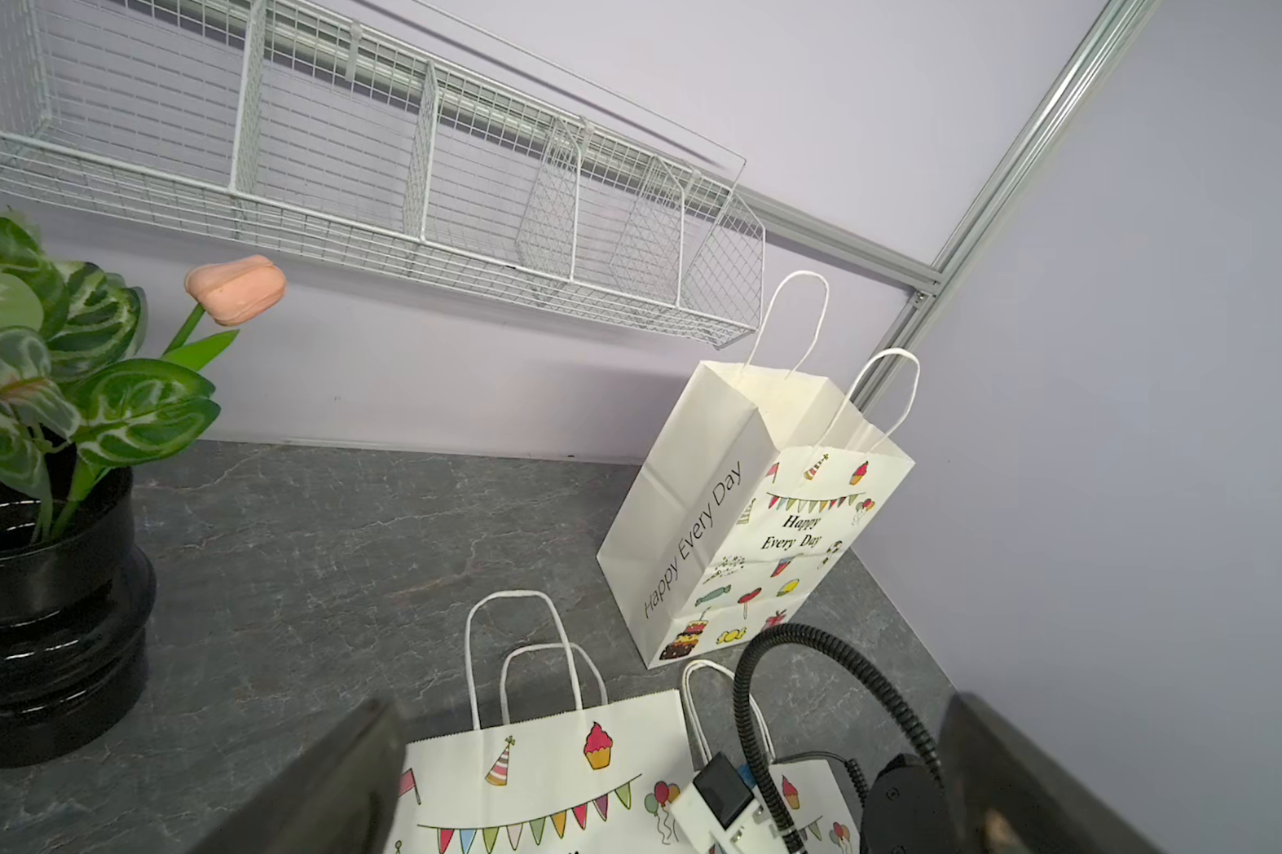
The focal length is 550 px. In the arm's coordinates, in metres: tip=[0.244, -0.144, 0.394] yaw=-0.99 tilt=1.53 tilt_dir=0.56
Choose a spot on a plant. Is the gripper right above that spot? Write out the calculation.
Plant: at (117, 407)
Where the gripper would land: below the image
Offset right in the image ≈ -0.219 m
Offset up in the image ≈ 0.170 m
Image right, in the arm's axes = (cos(yaw), sin(yaw)) = (cos(-0.99), sin(-0.99)) = (0.549, -0.836)
Image up, in the arm's axes = (-sin(yaw), cos(yaw)) = (0.836, 0.549)
Move = offset right · image right + offset up · image up = -0.219 · (0.549, -0.836) + 0.170 · (0.836, 0.549) = (0.022, 0.276) m
Goal = tip + move = (0.244, -0.144) + (0.022, 0.276) = (0.266, 0.132) m
Distance to move = √(0.022² + 0.276²) = 0.277 m
Lined up (within 0.02 m)? 0.277 ≥ 0.02, so no
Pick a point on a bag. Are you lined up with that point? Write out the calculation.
Bag: at (769, 475)
Where the gripper would land: below the image
Offset right in the image ≈ 0.164 m
Offset up in the image ≈ 0.328 m
Image right, in the arm's axes = (cos(yaw), sin(yaw)) = (cos(-0.99), sin(-0.99)) = (0.549, -0.836)
Image up, in the arm's axes = (-sin(yaw), cos(yaw)) = (0.836, 0.549)
Move = offset right · image right + offset up · image up = 0.164 · (0.549, -0.836) + 0.328 · (0.836, 0.549) = (0.364, 0.043) m
Goal = tip + move = (0.244, -0.144) + (0.364, 0.043) = (0.608, -0.101) m
Distance to move = √(0.364² + 0.043²) = 0.367 m
Lined up (within 0.02 m)? 0.367 ≥ 0.02, so no
